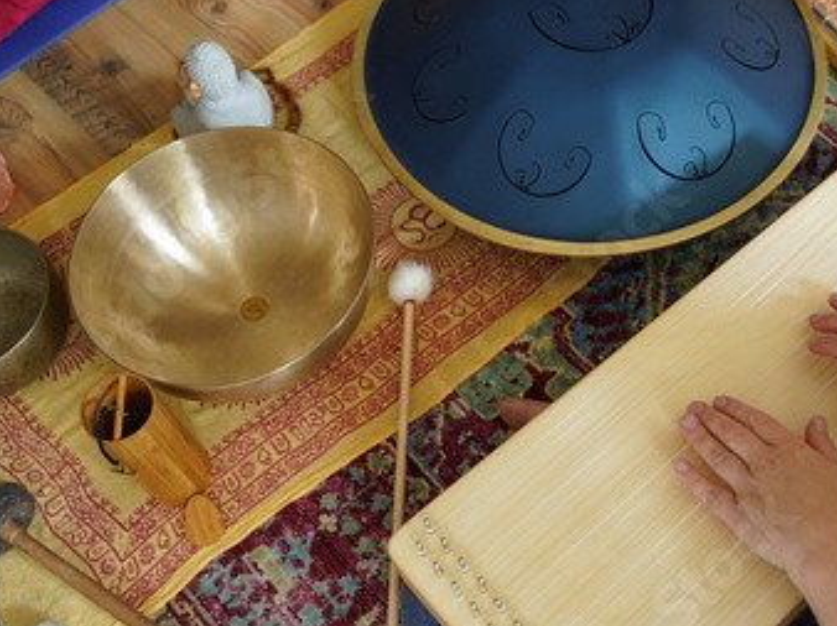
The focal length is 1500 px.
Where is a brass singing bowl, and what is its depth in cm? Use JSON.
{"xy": [226, 263], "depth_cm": 142.8}
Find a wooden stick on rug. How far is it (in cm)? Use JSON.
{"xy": [407, 300], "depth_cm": 144.2}
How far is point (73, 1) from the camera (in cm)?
164.4
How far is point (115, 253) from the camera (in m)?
1.381
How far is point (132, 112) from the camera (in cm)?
159.2
